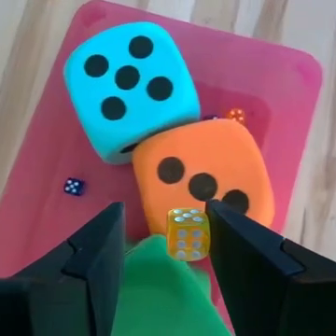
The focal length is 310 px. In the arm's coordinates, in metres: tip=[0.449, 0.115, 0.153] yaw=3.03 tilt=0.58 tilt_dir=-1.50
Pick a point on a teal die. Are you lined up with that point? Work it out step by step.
Teal die: at (125, 89)
Spot straight below the gripper: (171, 219)
Gap right in the image ≈ -0.031 m
Gap up in the image ≈ 0.087 m
Image right, in the arm's axes = (cos(yaw), sin(yaw)) = (cos(3.03), sin(3.03)) = (-0.994, 0.111)
Image up, in the arm's axes = (-sin(yaw), cos(yaw)) = (-0.111, -0.994)
Move = gap right × image right + gap up × image up = -0.031 × (-0.994, 0.111) + 0.087 × (-0.111, -0.994) = (0.021, -0.090) m
Goal = tip + move = (0.449, 0.115) + (0.021, -0.090) = (0.470, 0.025) m
Length of the move = √(0.021² + (-0.090)²) = 0.092 m
Lined up (within 0.02 m)? 0.092 ≥ 0.02, so no
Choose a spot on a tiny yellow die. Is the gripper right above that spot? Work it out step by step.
Tiny yellow die: at (188, 232)
Spot straight below the gripper: (171, 219)
Gap right in the image ≈ 0.006 m
Gap up in the image ≈ -0.005 m
Image right, in the arm's axes = (cos(yaw), sin(yaw)) = (cos(3.03), sin(3.03)) = (-0.994, 0.111)
Image up, in the arm's axes = (-sin(yaw), cos(yaw)) = (-0.111, -0.994)
Move = gap right × image right + gap up × image up = 0.006 × (-0.994, 0.111) + (-0.005) × (-0.111, -0.994) = (-0.005, 0.006) m
Goal = tip + move = (0.449, 0.115) + (-0.005, 0.006) = (0.444, 0.121) m
Length of the move = √((-0.005)² + 0.006²) = 0.008 m
Lined up (within 0.02 m)? 0.008 < 0.02, so yes
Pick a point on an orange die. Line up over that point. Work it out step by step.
Orange die: at (205, 182)
Spot straight below the gripper: (171, 219)
Gap right in the image ≈ 0.018 m
Gap up in the image ≈ 0.024 m
Image right, in the arm's axes = (cos(yaw), sin(yaw)) = (cos(3.03), sin(3.03)) = (-0.994, 0.111)
Image up, in the arm's axes = (-sin(yaw), cos(yaw)) = (-0.111, -0.994)
Move = gap right × image right + gap up × image up = 0.018 × (-0.994, 0.111) + 0.024 × (-0.111, -0.994) = (-0.021, -0.022) m
Goal = tip + move = (0.449, 0.115) + (-0.021, -0.022) = (0.428, 0.093) m
Length of the move = √((-0.021)² + (-0.022)²) = 0.030 m
Lined up already (within 0.02 m)? 0.030 ≥ 0.02, so no
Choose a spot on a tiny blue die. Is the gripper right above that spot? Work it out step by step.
Tiny blue die: at (71, 187)
Spot straight below the gripper: (171, 219)
Gap right in the image ≈ -0.091 m
Gap up in the image ≈ 0.034 m
Image right, in the arm's axes = (cos(yaw), sin(yaw)) = (cos(3.03), sin(3.03)) = (-0.994, 0.111)
Image up, in the arm's axes = (-sin(yaw), cos(yaw)) = (-0.111, -0.994)
Move = gap right × image right + gap up × image up = -0.091 × (-0.994, 0.111) + 0.034 × (-0.111, -0.994) = (0.087, -0.044) m
Goal = tip + move = (0.449, 0.115) + (0.087, -0.044) = (0.536, 0.071) m
Length of the move = √(0.087² + (-0.044)²) = 0.097 m
Lined up (within 0.02 m)? 0.097 ≥ 0.02, so no
